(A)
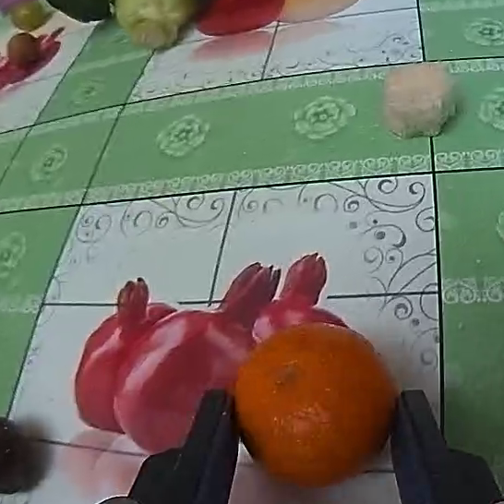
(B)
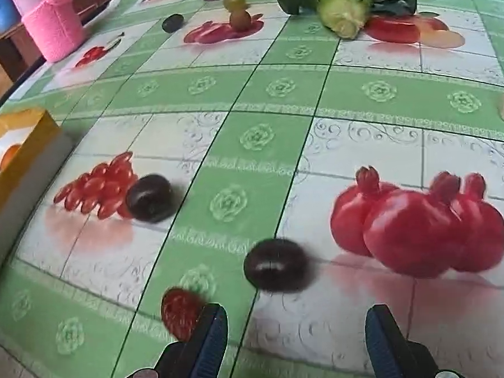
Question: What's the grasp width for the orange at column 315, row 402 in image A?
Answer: 3.2 centimetres

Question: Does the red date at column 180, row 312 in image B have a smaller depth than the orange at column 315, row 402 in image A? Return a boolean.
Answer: false

